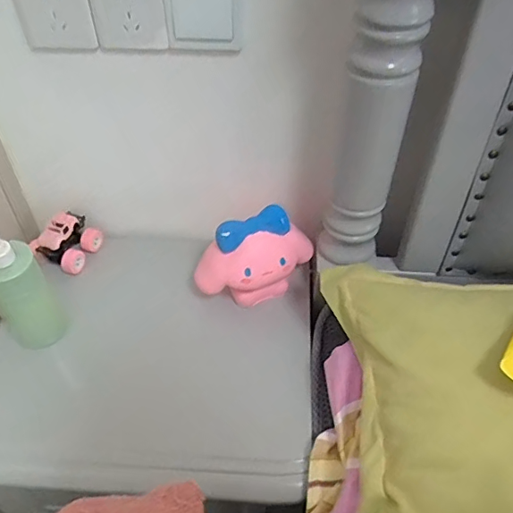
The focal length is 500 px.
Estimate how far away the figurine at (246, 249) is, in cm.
70.5
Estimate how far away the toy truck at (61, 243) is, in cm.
78.1
